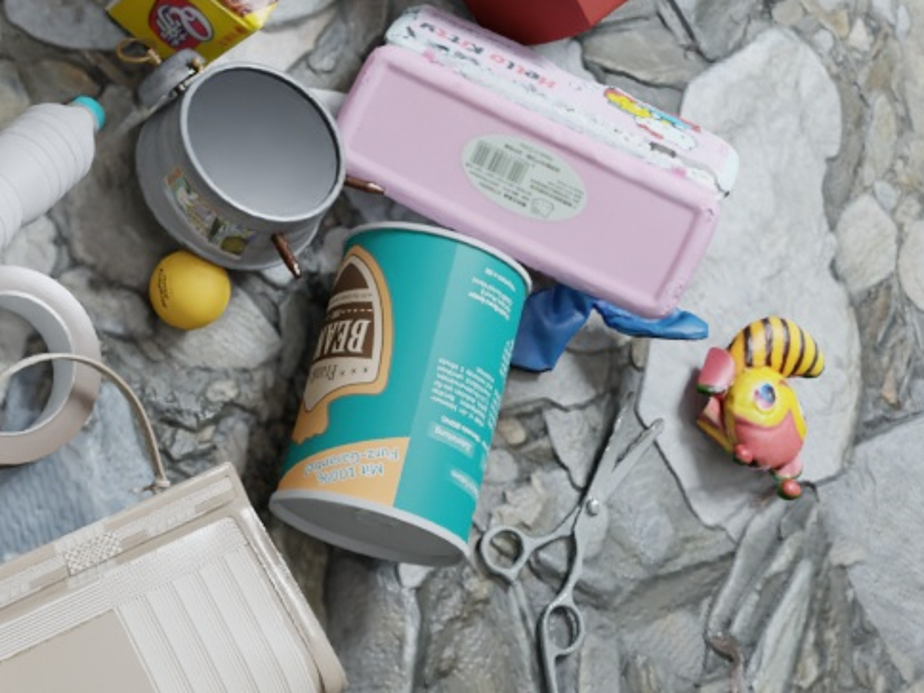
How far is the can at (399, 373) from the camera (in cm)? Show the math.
Edge pixels: (451, 231), (360, 553)
Real span ≈ 16.7 cm
Apparent span = √((451 - 360)² + (553 - 231)²) = 335 px
Focal length ≈ 1750 px
Depth = focal length · real span / apparent span = 1750 · 16.7 / 335 = 87.2 cm
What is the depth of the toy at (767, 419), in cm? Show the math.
Edge pixels: (783, 317), (783, 497)
Real span ≈ 10.4 cm
Apparent span = 497 - 317 = 180 px
Depth = focal length · real span / apparent span = 1750 · 10.4 / 180 = 101.1 cm
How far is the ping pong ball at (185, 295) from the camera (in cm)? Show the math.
Edge pixels: (147, 290), (232, 290)
Real span ≈ 4.2 cm
Apparent span = 232 - 147 = 85 px
Depth = focal length · real span / apparent span = 1750 · 4.2 / 85 = 86.5 cm
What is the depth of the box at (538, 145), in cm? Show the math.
Edge pixels: (353, 82), (708, 244)
Real span ≈ 20.9 cm
Apparent span = √((708 - 353)² + (244 - 82)²) = 390 px
Depth = focal length · real span / apparent span = 1750 · 20.9 / 390 = 93.8 cm
